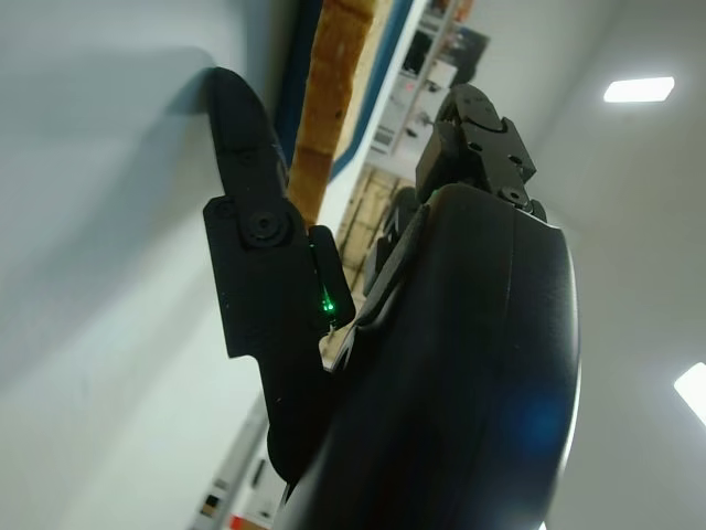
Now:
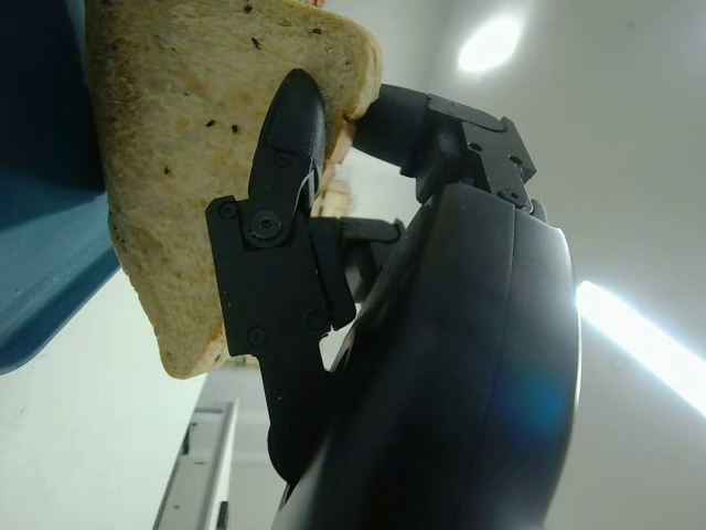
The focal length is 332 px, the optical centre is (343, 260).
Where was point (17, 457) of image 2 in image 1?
hidden
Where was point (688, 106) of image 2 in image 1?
out of view
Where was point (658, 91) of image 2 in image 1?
out of view
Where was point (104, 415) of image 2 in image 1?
hidden
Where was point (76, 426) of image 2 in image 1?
hidden
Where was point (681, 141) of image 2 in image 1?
out of view
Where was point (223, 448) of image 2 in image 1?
hidden
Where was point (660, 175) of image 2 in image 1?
out of view
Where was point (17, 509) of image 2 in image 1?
[211, 337]
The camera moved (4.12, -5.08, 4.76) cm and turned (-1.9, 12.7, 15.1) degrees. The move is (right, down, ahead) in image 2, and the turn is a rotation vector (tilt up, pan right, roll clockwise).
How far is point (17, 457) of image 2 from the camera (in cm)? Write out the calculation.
Same point in image 1: hidden, so can't triangulate
Depth by eye ≈ 15.4 cm
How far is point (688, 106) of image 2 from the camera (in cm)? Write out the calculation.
Same point in image 1: out of view, so can't triangulate
Depth by eye ≈ 154.8 cm
